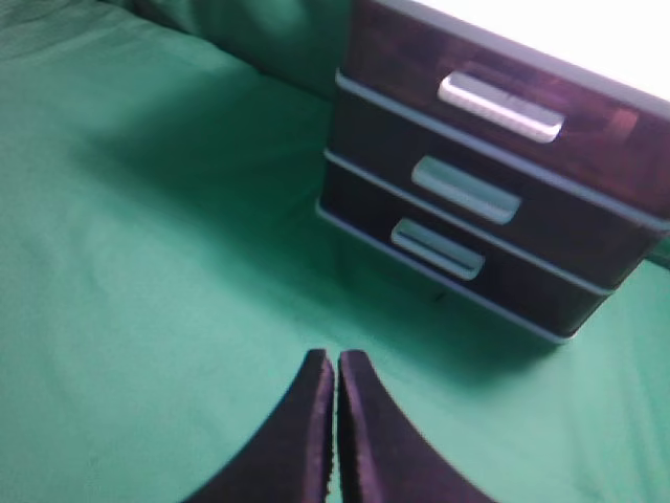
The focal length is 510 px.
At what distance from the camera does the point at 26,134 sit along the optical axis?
689 millimetres

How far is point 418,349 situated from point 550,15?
0.331m

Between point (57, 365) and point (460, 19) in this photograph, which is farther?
point (57, 365)

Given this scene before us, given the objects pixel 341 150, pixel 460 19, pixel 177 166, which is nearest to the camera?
pixel 460 19

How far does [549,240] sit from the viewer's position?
0.483m

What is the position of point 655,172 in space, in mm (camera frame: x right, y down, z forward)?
(239, -45, 389)

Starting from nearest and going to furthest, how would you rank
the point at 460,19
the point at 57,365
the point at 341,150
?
the point at 460,19 → the point at 57,365 → the point at 341,150

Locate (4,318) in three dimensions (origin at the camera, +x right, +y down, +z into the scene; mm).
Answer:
(-323, 83, 504)

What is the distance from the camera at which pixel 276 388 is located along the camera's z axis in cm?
48.4

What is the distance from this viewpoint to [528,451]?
0.473 meters

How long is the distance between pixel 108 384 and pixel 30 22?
0.714m

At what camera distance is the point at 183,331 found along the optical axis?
514 millimetres

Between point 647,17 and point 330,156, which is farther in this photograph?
point 330,156

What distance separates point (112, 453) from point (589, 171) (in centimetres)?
45.5

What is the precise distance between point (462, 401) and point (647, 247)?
21.5cm

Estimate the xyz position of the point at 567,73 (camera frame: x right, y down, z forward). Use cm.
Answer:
(17.1, -11.8, 38.5)

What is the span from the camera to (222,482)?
0.067 m

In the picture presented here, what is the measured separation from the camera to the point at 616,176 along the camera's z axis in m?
0.410

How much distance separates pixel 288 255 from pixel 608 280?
1.084 ft

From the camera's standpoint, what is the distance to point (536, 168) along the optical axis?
44.4 cm

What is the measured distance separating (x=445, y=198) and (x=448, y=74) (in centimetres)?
12.9

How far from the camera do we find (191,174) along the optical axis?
2.205ft

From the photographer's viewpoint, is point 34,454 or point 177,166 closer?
point 34,454
